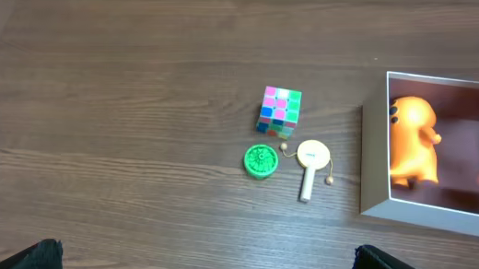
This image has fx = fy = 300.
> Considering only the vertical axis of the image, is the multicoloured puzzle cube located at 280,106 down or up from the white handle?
up
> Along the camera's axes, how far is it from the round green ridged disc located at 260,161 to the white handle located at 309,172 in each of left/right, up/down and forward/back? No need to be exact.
right: 8 cm, then down: 2 cm, then back: 0 cm
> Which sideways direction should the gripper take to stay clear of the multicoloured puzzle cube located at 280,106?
left
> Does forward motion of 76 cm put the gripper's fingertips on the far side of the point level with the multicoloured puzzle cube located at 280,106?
yep
